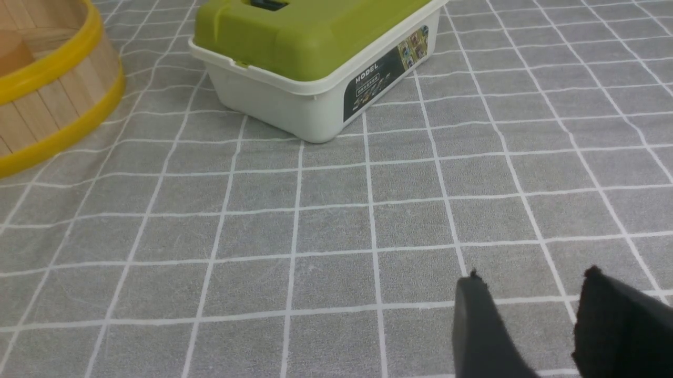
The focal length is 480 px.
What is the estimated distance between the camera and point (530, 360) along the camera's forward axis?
229 millimetres

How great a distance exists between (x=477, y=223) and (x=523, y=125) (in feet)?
0.364

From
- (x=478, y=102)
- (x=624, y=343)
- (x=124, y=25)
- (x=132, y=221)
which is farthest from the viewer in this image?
(x=124, y=25)

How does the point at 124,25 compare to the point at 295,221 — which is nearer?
the point at 295,221

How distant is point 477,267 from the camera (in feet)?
0.889

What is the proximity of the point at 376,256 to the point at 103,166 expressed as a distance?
0.238m

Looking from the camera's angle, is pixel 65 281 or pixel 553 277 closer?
pixel 553 277

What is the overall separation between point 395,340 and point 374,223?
0.083 m

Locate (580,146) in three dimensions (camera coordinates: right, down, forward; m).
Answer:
(0.164, -0.036, 0.337)

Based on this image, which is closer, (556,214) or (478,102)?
(556,214)

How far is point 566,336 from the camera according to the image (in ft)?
0.774

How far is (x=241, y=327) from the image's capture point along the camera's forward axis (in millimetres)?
257

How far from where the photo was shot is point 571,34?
0.458 meters

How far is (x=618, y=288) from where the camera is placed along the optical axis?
9.9 cm

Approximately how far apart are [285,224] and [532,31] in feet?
1.079

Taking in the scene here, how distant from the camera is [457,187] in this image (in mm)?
321

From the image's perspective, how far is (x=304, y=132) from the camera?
363 mm

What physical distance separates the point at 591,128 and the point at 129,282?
1.088 feet

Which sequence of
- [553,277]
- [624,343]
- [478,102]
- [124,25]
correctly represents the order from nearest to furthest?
[624,343], [553,277], [478,102], [124,25]

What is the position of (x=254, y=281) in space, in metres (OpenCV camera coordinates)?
(-0.054, 0.049, 0.280)

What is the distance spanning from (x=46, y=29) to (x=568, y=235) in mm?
513

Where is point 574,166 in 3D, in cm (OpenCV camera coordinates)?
(15.4, -2.1, 32.3)

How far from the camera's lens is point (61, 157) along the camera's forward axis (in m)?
0.394
